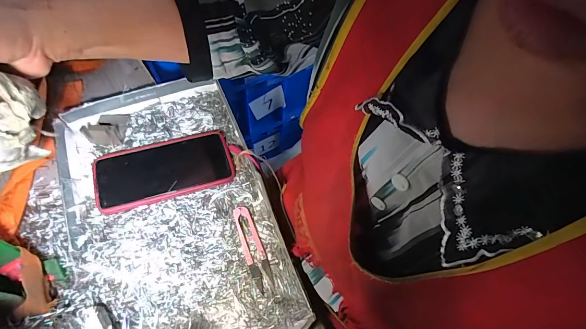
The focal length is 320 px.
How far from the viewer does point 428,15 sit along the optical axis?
0.181 meters

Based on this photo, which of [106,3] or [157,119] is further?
[157,119]

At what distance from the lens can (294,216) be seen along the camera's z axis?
372 mm

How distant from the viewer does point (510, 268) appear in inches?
6.80

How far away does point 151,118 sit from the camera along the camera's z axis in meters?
0.446

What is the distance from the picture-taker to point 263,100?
851 millimetres

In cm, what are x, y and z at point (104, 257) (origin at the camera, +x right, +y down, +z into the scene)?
(-20.0, 9.9, 33.9)

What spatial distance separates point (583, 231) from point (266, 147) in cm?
99.2

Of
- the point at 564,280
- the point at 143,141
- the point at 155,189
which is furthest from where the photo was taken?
the point at 143,141

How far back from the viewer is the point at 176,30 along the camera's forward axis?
0.289 metres

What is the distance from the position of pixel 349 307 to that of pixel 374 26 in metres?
0.263

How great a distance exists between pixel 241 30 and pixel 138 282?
28.7 centimetres

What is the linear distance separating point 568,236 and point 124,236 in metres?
0.381

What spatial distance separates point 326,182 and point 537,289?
170 mm

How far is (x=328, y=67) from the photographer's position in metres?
0.268

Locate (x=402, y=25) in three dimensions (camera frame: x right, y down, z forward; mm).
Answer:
(67, -85, 195)

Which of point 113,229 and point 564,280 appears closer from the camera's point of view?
point 564,280

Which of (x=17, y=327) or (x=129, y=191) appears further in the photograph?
(x=129, y=191)

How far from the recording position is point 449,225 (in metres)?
0.176

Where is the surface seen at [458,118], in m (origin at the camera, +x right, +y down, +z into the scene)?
(0.092, -0.025, 0.178)

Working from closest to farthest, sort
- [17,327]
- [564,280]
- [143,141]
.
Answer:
[564,280]
[17,327]
[143,141]

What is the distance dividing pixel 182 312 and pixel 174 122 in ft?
0.807

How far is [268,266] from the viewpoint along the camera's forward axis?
1.210 feet
